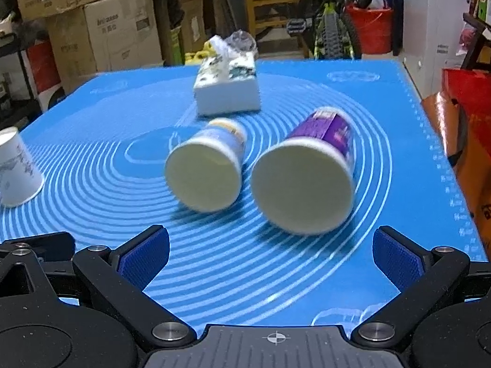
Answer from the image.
(1) Which way, right or left in the camera's view, would the white paper cup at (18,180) move if kicked on the side turned away from the bicycle?
A) left B) right
Solution: B) right
(2) If I drag the white paper cup straight away from the bicycle, which way does it move in the image, right or left?
A) right B) left
Solution: B) left
(3) Would a student be correct in claiming the camera is closer to the bicycle than to the white paper cup?
A) no B) yes
Solution: A) no
(4) Which of the bicycle or the white paper cup survives longer if the picture is cropped upward from its bottom?
A) the bicycle B) the white paper cup
Solution: A) the bicycle
(5) In 'the bicycle is ___ the camera than the white paper cup', which phrase, farther from or closer to, would make the sentence right?
A) closer to B) farther from
Solution: B) farther from
(6) Once the picture is rotated 180 degrees, which would have the larger top-origin y pixel value, the bicycle or the white paper cup?
A) the white paper cup B) the bicycle
Solution: B) the bicycle
